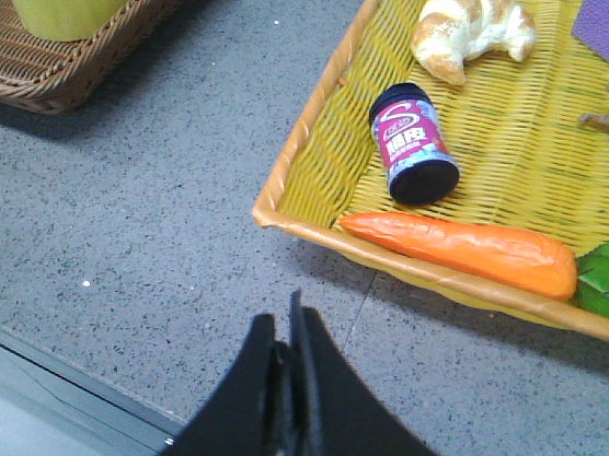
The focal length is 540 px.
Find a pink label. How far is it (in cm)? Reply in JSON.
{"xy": [405, 128], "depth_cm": 36.7}
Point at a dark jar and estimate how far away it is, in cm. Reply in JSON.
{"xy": [423, 172], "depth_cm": 35.2}
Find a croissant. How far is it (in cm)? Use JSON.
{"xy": [467, 22], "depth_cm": 43.7}
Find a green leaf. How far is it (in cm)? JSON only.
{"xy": [602, 294], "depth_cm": 30.5}
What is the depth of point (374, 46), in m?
0.439
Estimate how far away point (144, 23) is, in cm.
48.9
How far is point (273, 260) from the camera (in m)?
0.374
